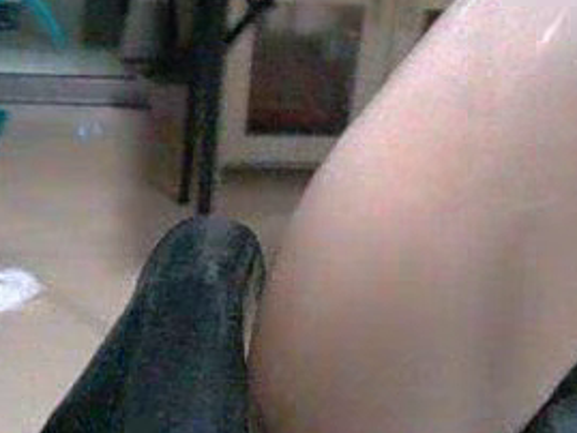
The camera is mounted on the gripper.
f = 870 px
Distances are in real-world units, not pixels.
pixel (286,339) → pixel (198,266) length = 1.2 cm
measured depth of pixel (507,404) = 6.2 cm
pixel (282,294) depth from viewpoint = 6.6 cm
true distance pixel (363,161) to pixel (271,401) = 2.0 cm
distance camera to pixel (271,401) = 6.8 cm
